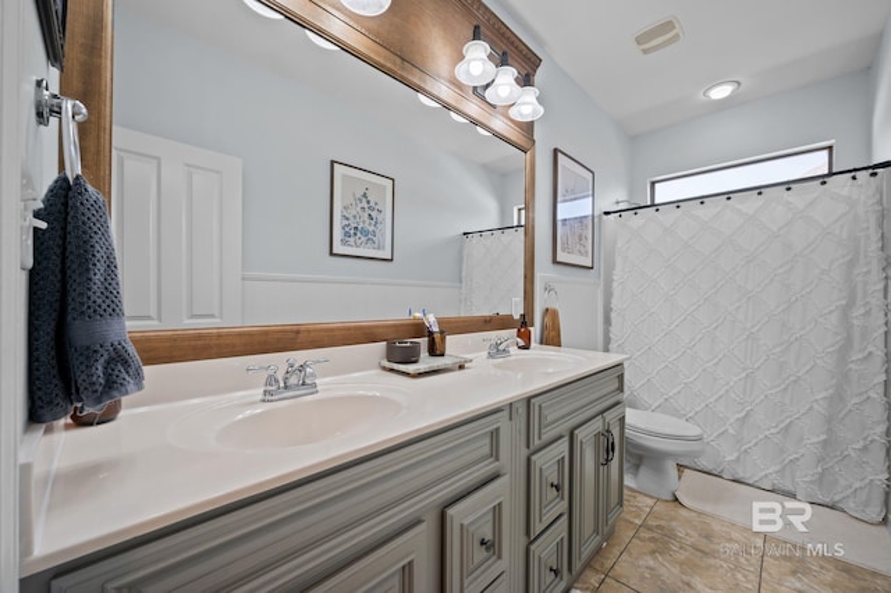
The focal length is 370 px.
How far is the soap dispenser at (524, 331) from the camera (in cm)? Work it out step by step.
Endpoints: (523, 312), (523, 349)
Real size ≈ 18.5 cm
Size in the image = 349 - 312 = 37 px
Depth = focal length * real size / size in the image = 370 * 18.5 / 37 = 185.0 cm
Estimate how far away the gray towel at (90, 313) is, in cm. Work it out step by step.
Endpoints: (81, 175), (81, 415)
Real size ≈ 32.9 cm
Size in the image = 415 - 175 = 240 px
Depth = focal length * real size / size in the image = 370 * 32.9 / 240 = 50.7 cm
